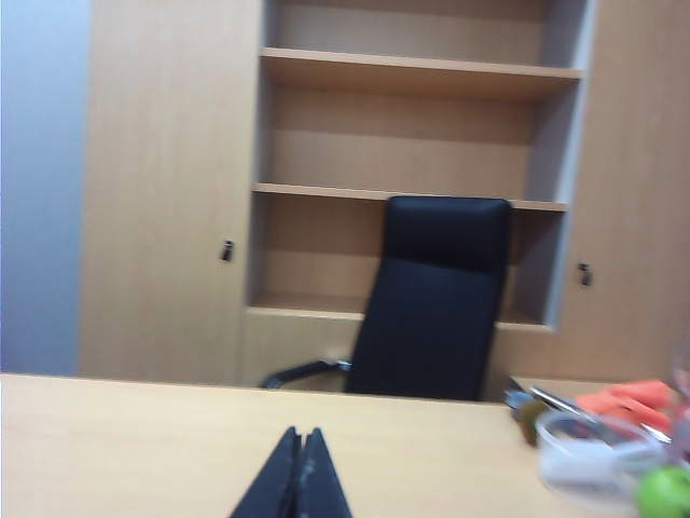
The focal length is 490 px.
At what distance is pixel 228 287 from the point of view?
5.262ft

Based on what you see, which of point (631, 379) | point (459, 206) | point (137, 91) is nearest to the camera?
point (459, 206)

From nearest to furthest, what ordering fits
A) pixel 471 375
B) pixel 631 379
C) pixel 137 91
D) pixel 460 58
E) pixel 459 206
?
pixel 471 375, pixel 459 206, pixel 137 91, pixel 631 379, pixel 460 58

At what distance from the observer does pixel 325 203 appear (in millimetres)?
2043

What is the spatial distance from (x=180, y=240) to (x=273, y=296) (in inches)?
18.99

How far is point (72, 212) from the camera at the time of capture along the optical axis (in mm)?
2030

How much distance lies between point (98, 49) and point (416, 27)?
44.88 inches

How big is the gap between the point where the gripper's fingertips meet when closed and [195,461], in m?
0.670

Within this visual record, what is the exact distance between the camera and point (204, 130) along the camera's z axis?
1552 mm

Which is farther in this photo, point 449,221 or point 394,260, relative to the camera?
point 394,260

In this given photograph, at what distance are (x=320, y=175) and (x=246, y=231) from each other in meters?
0.522

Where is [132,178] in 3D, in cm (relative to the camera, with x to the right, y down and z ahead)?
(-69.4, -25.0, 156.1)

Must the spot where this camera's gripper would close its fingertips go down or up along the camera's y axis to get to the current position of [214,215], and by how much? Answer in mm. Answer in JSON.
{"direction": "up", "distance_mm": 173}

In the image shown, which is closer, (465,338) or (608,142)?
(465,338)

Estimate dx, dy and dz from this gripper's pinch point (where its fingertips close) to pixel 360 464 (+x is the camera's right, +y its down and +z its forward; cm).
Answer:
(2.2, 25.9, 60.9)

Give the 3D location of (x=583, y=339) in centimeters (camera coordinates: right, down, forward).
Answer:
(78.6, 27.7, 166.6)

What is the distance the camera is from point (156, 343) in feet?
5.294

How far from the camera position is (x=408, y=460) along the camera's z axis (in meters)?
0.730

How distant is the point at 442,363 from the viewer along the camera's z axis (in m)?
1.324

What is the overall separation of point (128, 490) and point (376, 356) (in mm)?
923

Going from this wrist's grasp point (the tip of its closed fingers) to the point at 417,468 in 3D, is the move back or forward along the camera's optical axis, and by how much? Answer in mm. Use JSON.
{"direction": "forward", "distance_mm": 610}

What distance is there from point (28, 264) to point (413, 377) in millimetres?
1691

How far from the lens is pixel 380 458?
0.731m

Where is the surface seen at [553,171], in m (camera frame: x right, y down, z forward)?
(0.725, -0.309, 1.762)

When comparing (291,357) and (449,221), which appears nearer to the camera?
(449,221)

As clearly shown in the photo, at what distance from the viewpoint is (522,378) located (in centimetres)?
165.2

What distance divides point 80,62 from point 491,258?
5.751ft
